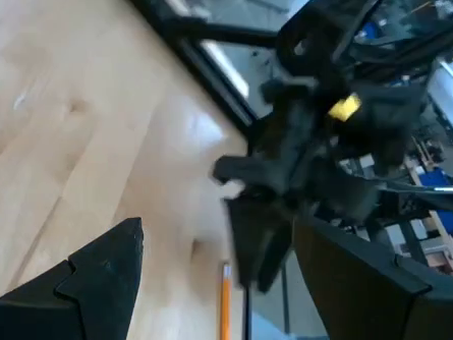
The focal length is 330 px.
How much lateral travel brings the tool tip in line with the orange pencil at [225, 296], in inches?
Right 1.2 in.
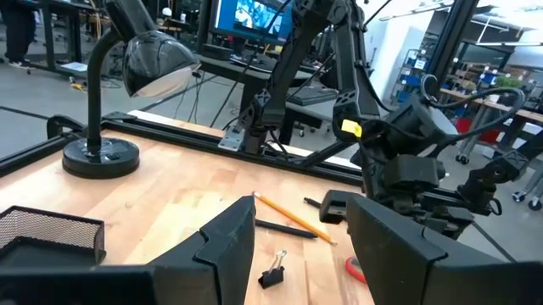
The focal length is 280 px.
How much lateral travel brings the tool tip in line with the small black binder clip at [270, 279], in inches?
Left 0.6 in.
